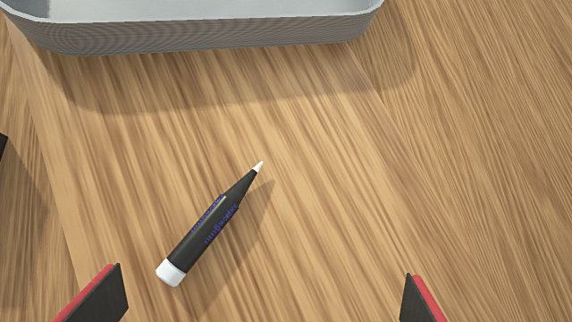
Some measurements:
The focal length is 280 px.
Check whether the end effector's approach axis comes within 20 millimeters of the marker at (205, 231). Nope.
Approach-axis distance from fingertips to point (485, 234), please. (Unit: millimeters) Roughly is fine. 108 millimeters.
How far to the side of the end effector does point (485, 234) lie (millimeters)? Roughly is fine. Right: 151 millimeters.
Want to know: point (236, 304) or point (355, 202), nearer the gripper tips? Point (236, 304).
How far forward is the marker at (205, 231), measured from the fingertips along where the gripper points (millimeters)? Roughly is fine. 59 millimeters.
